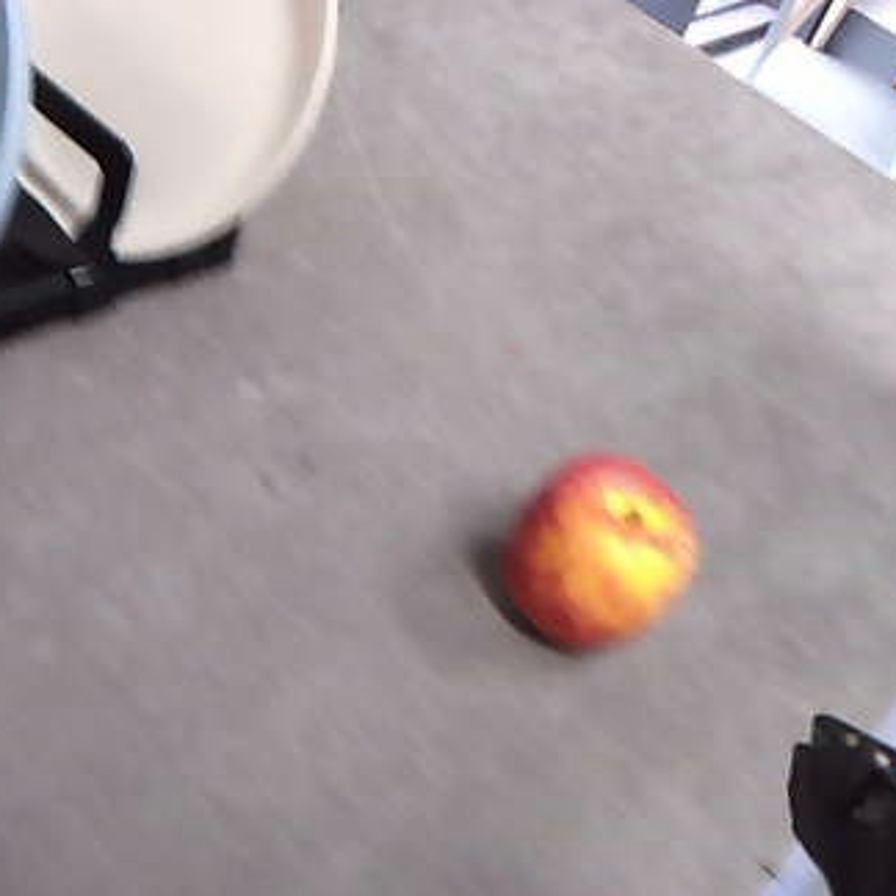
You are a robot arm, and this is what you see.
Is the apple less wide than 20 cm? (Y/N) Y
Should the apple be slid right or left to be centred horizontally, assuming the camera doesn't move? left
